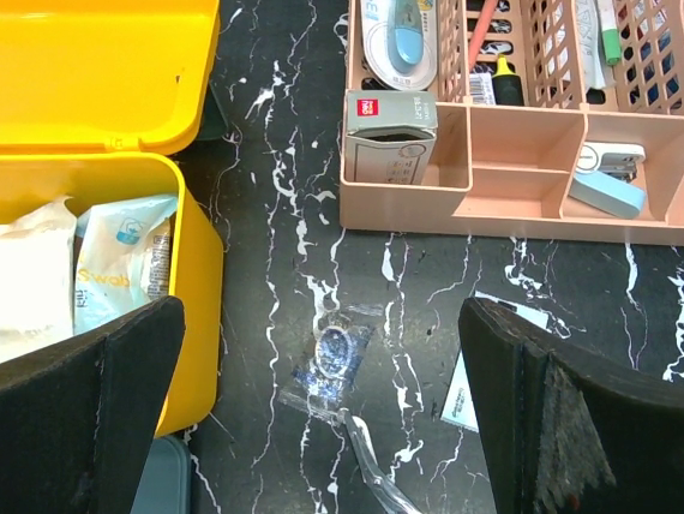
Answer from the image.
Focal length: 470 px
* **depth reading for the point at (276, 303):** 14.5 in
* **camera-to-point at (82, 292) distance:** 10.6 in
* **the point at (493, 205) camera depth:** 14.9 in
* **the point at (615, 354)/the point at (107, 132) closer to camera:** The point at (107, 132)
